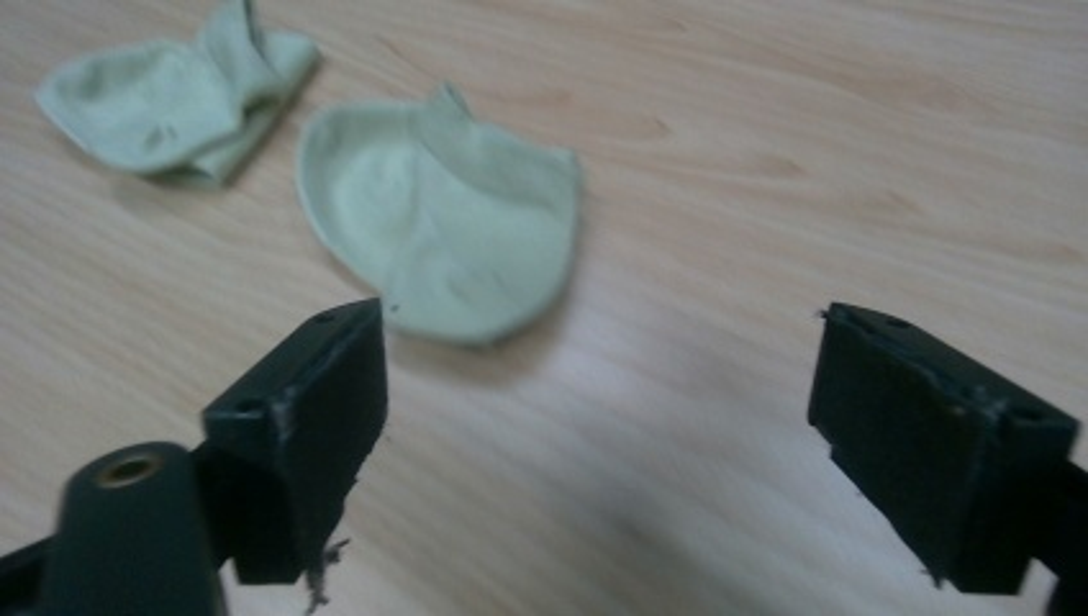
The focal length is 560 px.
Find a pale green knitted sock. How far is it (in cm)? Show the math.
Location: (440, 201)
Edge pixels: (301, 197), (574, 227)
Size in the image = √((574 − 301)² + (227 − 197)²) = 275 px
True size ≈ 9.6 cm
Depth = focal length × true size ÷ size in the image = 560 × 9.6 ÷ 275 = 19.5 cm
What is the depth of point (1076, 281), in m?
0.17
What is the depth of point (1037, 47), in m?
0.22
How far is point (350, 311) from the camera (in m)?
0.09
